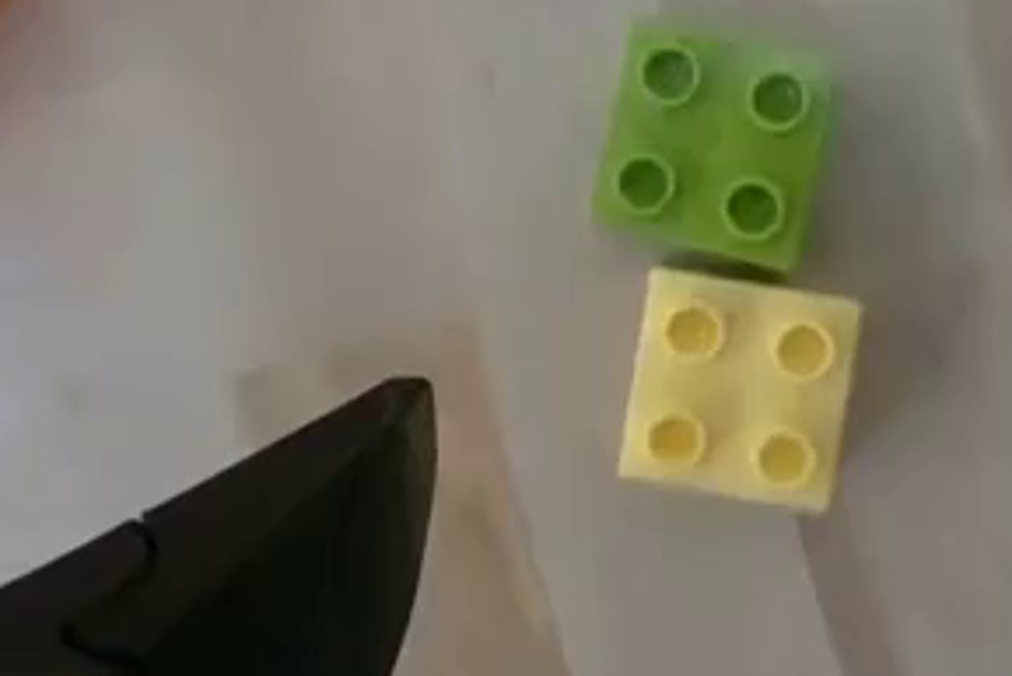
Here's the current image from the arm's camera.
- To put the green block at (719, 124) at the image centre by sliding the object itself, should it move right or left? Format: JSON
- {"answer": "left"}
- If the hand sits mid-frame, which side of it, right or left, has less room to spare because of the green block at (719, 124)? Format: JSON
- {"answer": "right"}
